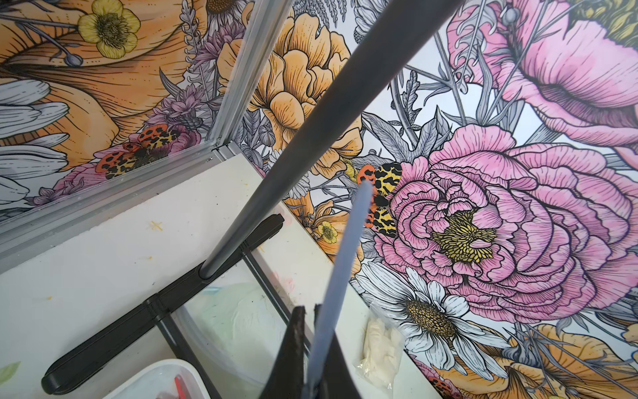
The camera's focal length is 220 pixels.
- Is it pixel (162,241) or pixel (535,110) that's farther from the camera? Answer in JSON.
- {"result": "pixel (162,241)"}
- Is it pixel (553,189) or pixel (362,298) that's farther from the camera? Answer in JSON.
- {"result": "pixel (362,298)"}
- Is it pixel (336,239) or pixel (559,112) that's farther from the camera? Answer in JSON.
- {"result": "pixel (336,239)"}
- Compute the depth of pixel (541,148) in camera coordinates. Give it in metres. Answer in JSON.
- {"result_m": 0.284}
